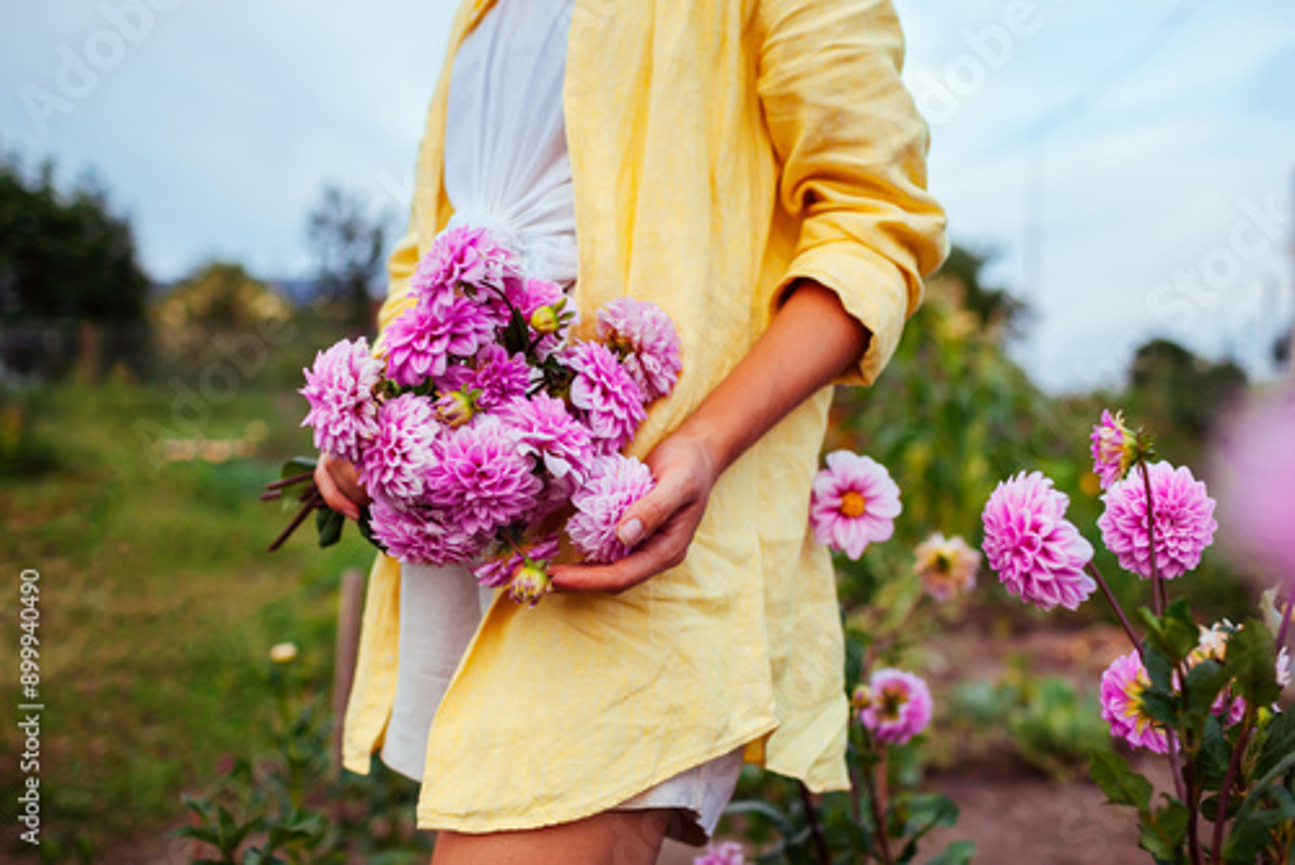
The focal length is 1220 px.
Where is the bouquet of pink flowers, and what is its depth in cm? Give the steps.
Location: (493, 418)
Opposite edges: (304, 423), (669, 392)
Apparent span = sqrt((669 - 304)^2 + (423 - 392)^2) = 366 px
Actual span ≈ 31.0 cm
Depth = focal length * actual span / apparent span = 1220 * 31.0 / 366 = 103.3 cm
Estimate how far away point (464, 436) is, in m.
1.003
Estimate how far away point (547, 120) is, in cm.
124.7
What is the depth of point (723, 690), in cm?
109.2
